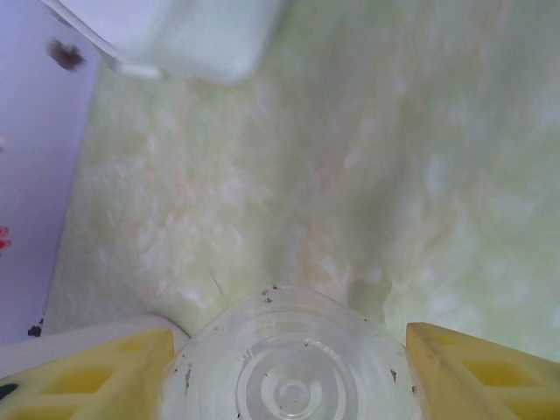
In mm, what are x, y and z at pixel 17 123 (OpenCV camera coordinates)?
(-334, -110, 426)

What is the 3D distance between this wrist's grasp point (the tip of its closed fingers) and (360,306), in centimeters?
14.3

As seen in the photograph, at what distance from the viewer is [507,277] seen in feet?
0.574

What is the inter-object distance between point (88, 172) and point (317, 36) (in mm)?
355

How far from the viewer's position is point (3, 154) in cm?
43.3

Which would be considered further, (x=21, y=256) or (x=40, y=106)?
(x=21, y=256)

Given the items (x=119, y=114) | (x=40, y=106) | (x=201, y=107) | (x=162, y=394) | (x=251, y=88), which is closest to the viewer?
(x=162, y=394)

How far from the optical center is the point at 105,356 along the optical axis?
75 millimetres

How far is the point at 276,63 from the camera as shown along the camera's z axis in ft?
0.849

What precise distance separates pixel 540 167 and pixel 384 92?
0.093 m

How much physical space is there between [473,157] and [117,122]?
0.373m

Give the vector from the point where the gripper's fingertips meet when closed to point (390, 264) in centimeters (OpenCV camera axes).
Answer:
(6.5, -0.3, 11.8)

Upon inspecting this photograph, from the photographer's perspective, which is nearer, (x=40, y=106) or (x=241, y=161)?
(x=241, y=161)

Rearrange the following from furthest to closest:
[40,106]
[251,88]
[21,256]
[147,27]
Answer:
1. [21,256]
2. [40,106]
3. [251,88]
4. [147,27]

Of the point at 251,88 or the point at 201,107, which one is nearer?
the point at 251,88

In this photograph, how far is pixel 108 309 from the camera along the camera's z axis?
0.427 metres

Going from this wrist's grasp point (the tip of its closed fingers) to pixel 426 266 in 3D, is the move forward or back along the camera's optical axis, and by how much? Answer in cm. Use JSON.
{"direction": "forward", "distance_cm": 10.6}

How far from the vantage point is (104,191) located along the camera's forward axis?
0.421m

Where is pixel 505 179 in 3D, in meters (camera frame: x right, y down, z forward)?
(0.115, -0.016, 0.174)

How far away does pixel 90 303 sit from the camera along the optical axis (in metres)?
0.455

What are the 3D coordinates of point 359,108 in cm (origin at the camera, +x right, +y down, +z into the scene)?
(5.0, -6.6, 22.0)

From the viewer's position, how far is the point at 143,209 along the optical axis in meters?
0.372

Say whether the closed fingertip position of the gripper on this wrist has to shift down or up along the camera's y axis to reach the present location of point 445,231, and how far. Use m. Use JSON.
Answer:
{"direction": "up", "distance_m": 0.025}

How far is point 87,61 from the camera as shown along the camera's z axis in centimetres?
44.3

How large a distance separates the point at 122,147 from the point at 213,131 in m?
0.152

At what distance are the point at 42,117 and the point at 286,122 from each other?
1.219 ft

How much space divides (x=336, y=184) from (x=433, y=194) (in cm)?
6.3
